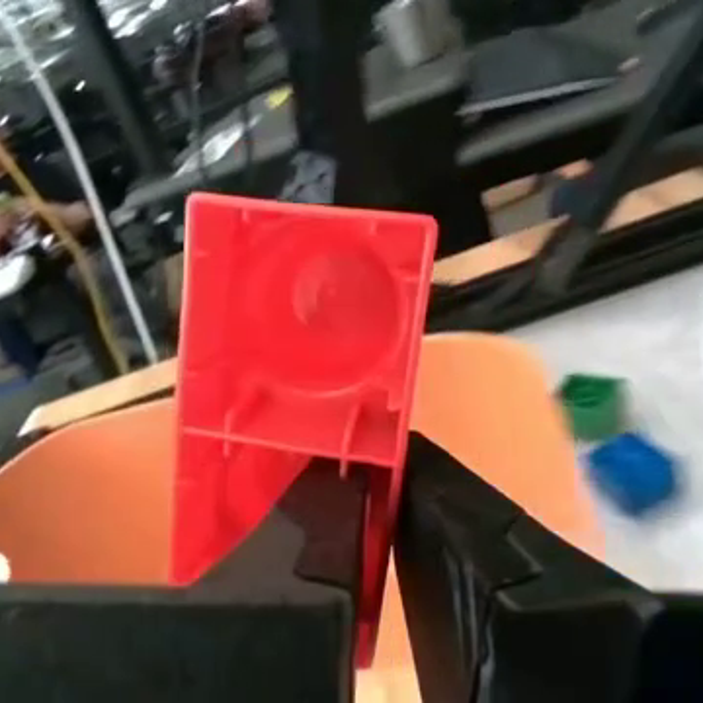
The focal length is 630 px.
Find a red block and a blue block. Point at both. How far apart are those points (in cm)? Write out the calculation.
Red block: at (307, 274), depth ≈ 8.6 cm
Blue block: at (629, 465), depth ≈ 30.5 cm
Gap across the image ≈ 17.2 cm
Depth gap = 30.5 − 8.6 = 21.9 cm
Distance = √(gap across the image² + depth gap²) = √(17.2² + 21.9²) = 27.8 cm
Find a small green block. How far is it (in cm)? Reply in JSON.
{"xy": [590, 393], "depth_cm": 35.2}
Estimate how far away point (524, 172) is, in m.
0.761
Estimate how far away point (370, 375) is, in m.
0.089
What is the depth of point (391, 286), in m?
0.086
